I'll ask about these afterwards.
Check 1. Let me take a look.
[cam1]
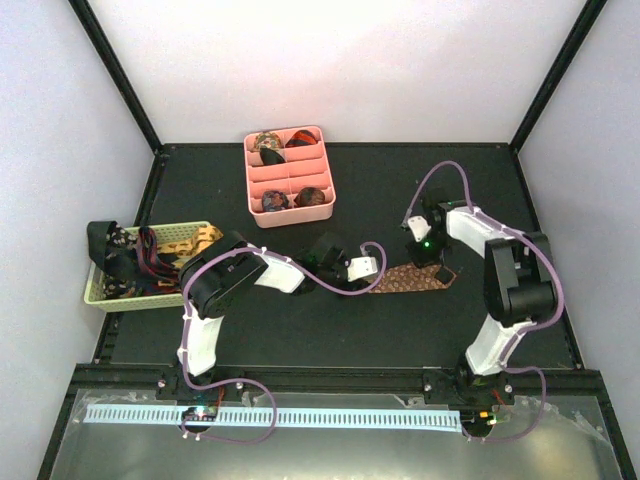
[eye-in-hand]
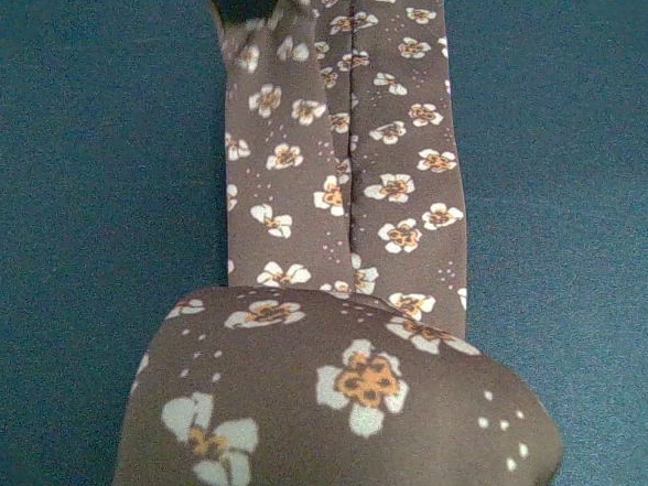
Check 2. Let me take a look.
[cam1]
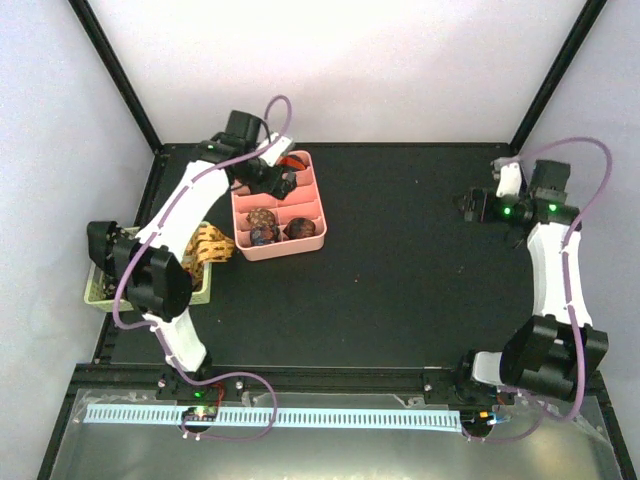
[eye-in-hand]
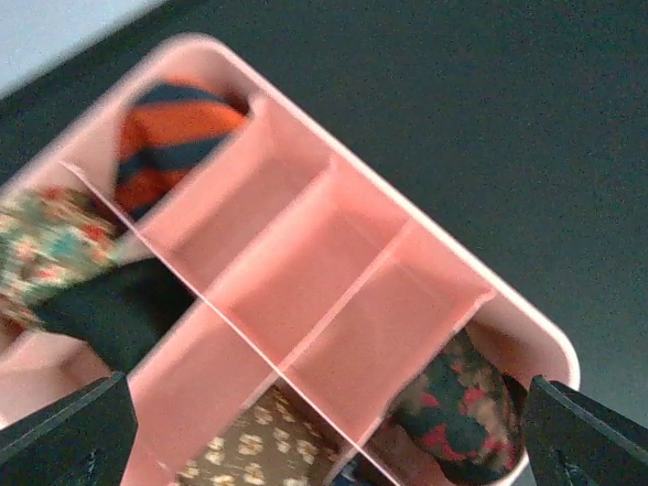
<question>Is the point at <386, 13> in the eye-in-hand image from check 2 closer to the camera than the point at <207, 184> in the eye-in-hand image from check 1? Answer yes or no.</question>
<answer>No.</answer>
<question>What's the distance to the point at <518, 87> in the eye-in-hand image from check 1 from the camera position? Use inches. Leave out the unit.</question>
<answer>5.5</answer>
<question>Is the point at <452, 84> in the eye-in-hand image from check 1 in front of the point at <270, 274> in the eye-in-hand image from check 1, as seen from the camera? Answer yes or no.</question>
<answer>No.</answer>
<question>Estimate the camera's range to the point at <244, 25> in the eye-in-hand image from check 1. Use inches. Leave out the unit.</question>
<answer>5.4</answer>
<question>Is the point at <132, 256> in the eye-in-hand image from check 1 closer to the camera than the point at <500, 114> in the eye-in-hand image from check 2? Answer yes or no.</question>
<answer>Yes.</answer>
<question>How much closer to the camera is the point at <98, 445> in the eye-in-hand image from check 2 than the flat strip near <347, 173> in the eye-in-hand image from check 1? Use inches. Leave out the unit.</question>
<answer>1.2</answer>
